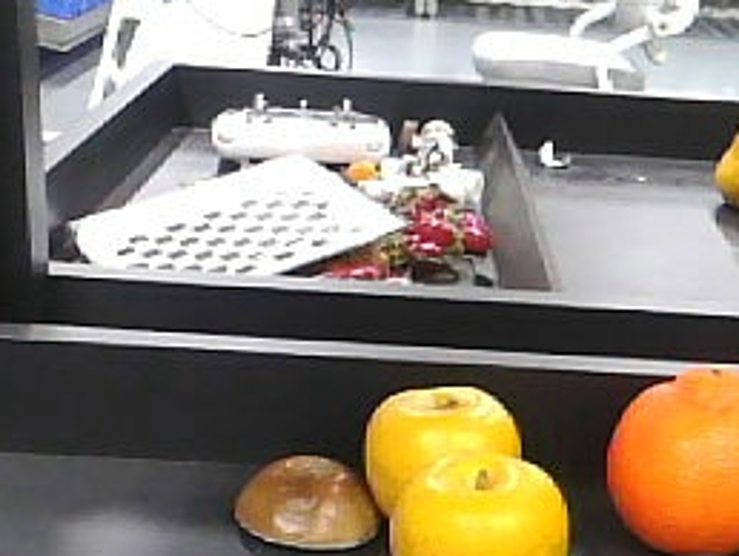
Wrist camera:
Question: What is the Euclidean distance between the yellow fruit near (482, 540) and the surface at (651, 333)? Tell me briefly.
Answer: Roughly 11.7 in in a straight line.

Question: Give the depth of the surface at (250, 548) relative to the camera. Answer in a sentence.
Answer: I'd estimate 28.0 in.

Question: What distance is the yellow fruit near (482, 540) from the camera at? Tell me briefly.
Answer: Depth: 24.4 in.

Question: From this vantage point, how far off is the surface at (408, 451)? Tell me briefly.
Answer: 27.7 in or so.

